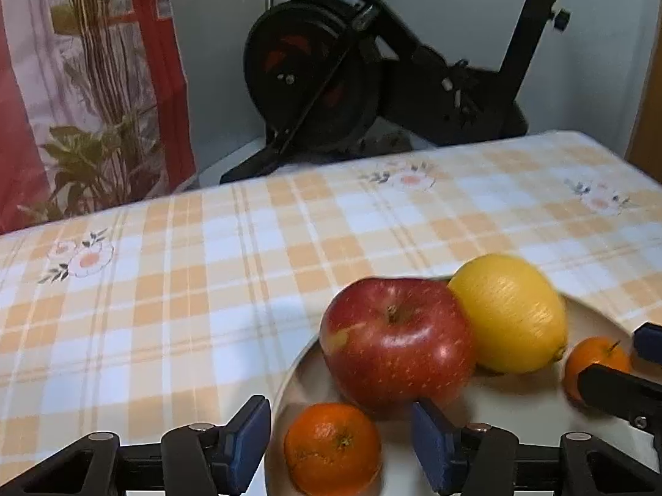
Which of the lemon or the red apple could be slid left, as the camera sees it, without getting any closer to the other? The red apple.
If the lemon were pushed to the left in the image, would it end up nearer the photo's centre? Yes.
